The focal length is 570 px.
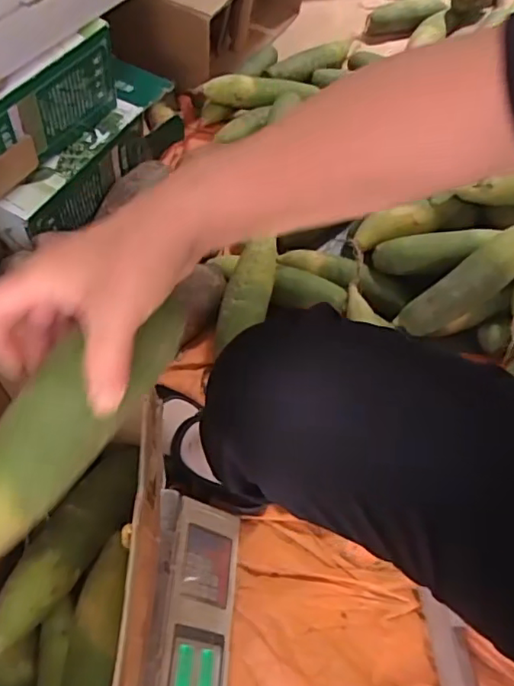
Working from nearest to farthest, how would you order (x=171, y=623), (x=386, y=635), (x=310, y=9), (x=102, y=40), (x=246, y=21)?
(x=171, y=623), (x=386, y=635), (x=102, y=40), (x=246, y=21), (x=310, y=9)

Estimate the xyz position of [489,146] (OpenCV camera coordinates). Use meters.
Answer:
(0.109, -0.095, 0.300)

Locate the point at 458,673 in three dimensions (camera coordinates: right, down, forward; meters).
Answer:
(0.212, 0.360, 0.658)

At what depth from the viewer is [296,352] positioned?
1.204 feet

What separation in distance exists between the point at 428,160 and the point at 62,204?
26.23 inches

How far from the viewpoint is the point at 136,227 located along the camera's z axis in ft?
0.934

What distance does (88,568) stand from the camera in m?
0.486

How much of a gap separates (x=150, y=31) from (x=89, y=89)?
0.291 m

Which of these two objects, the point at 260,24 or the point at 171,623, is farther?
the point at 260,24

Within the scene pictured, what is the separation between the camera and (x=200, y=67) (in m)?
1.060

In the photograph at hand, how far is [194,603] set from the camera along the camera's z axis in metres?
0.611

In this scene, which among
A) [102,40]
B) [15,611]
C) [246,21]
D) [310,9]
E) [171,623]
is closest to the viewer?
[15,611]

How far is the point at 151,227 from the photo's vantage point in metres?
0.285

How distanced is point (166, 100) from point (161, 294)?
0.846 m

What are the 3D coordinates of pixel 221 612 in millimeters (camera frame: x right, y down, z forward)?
(-44, 302, 637)

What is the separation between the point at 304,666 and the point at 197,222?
53.6 centimetres

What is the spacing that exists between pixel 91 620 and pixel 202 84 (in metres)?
0.930

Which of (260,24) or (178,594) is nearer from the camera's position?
(178,594)

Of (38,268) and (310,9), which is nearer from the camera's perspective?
(38,268)

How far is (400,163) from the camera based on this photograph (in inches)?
11.90

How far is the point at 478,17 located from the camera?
1.198 meters

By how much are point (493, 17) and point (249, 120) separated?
20.80 inches

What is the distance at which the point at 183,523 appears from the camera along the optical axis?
62.2 centimetres
